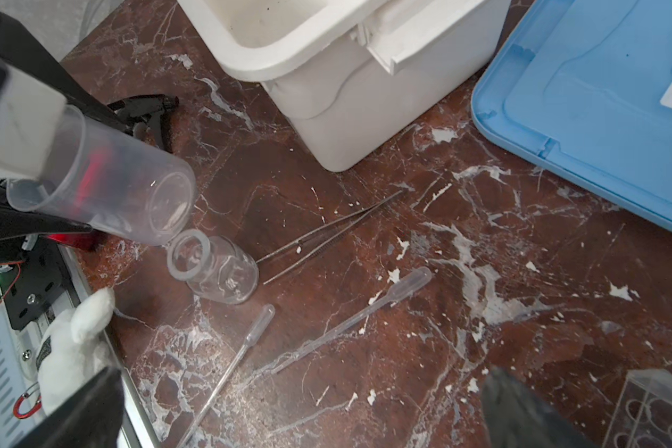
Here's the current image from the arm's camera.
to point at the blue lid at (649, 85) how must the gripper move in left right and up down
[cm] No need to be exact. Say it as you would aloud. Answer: Twenty-seven centimetres right, two centimetres up.
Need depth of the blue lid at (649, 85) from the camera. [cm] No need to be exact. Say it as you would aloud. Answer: Twenty-seven centimetres.
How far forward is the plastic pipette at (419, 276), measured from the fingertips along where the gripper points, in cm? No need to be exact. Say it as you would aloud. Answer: Fifteen centimetres.
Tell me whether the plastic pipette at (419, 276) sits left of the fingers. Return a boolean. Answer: False
